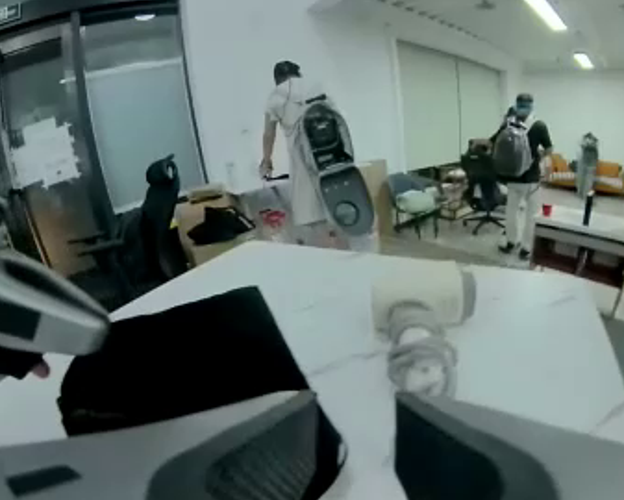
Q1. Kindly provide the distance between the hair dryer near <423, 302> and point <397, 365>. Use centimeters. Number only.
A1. 8.0

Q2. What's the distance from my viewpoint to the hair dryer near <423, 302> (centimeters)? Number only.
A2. 26.2

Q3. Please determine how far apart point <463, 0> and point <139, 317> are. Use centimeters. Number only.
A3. 410.8

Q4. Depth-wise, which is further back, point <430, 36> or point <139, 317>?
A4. point <430, 36>

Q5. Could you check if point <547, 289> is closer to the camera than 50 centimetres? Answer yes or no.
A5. Yes

